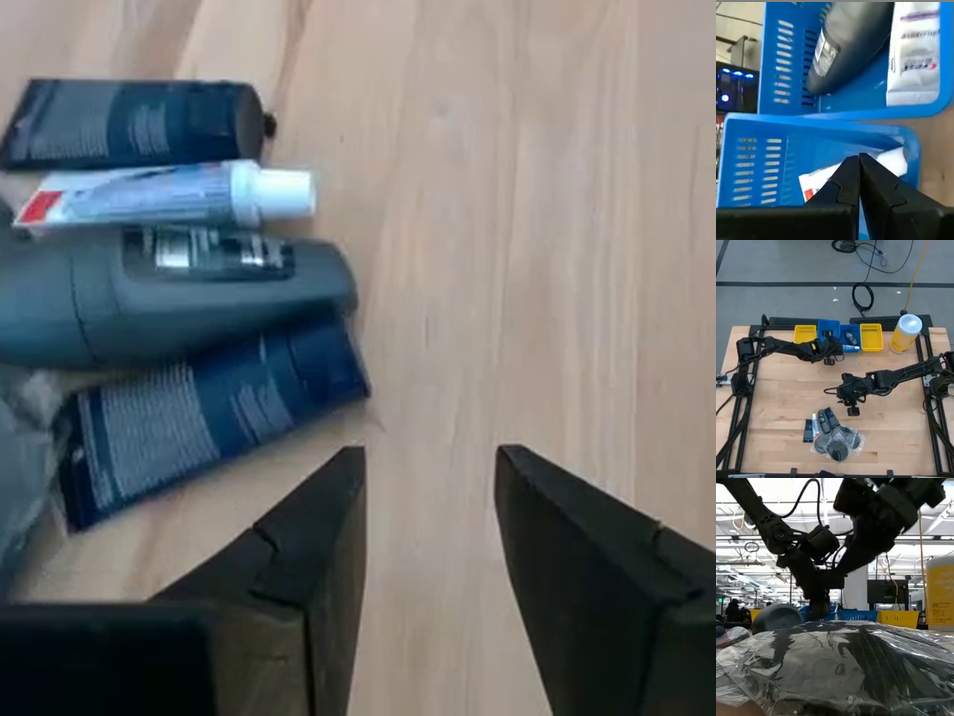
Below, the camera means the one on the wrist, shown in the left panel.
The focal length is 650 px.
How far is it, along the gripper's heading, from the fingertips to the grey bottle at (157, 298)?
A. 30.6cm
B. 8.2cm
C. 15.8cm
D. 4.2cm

B

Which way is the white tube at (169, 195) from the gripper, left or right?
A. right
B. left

B

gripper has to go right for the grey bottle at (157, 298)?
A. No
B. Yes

A

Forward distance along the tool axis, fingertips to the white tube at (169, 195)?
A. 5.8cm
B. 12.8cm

B

